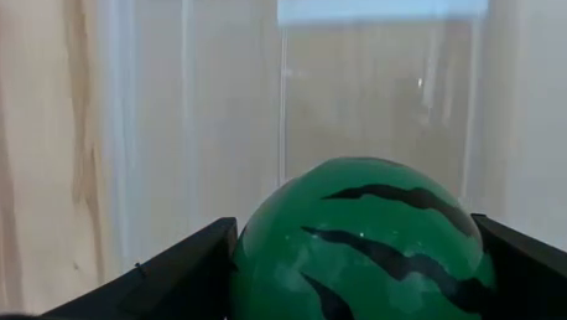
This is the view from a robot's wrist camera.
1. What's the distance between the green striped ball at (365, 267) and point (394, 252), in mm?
6 mm
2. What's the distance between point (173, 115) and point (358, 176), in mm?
125 mm
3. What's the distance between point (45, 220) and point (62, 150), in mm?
38 mm
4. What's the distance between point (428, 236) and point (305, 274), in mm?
23 mm
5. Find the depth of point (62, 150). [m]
0.199 m
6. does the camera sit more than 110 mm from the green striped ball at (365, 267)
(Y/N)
N
